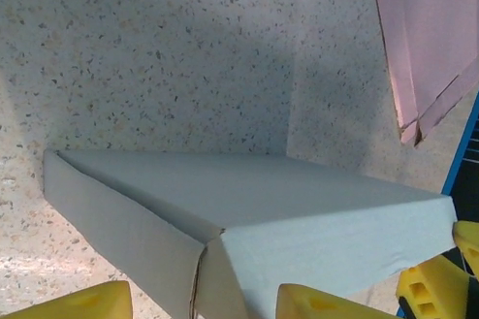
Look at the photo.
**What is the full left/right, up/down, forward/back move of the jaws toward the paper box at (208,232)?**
Looks like 0.1 centimetres right, 0.8 centimetres up and 1.9 centimetres forward.

